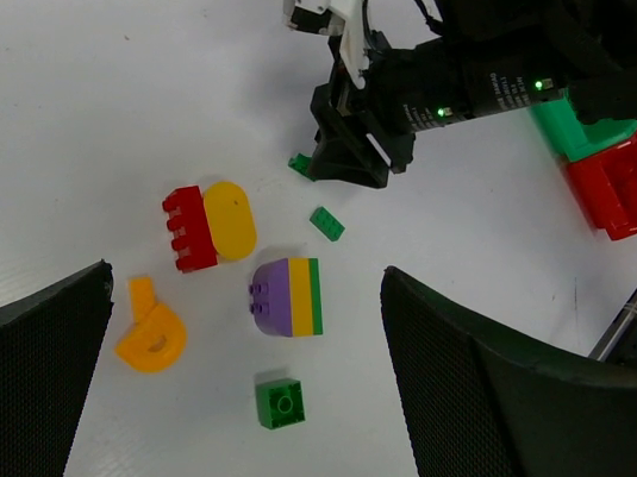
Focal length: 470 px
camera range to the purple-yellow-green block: 37.6cm
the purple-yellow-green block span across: 5.6cm
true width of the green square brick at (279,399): 3.7cm
